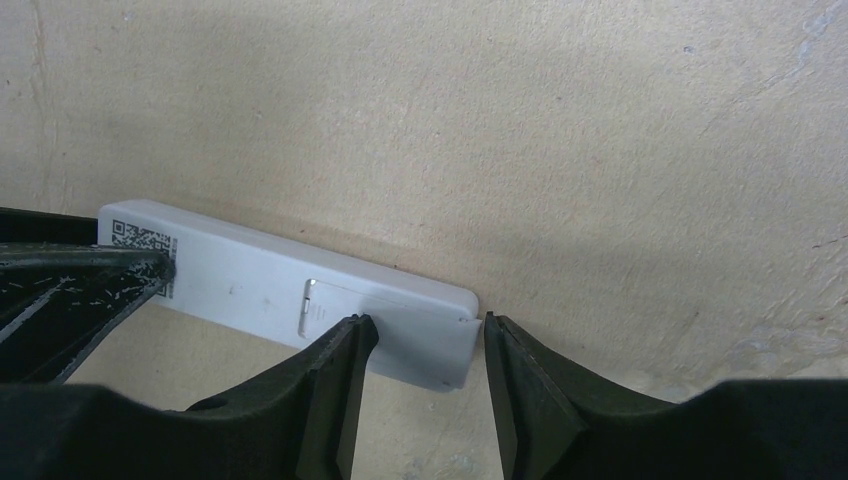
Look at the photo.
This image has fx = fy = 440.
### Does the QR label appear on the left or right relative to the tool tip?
Left.

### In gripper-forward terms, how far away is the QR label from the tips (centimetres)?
3.1cm.

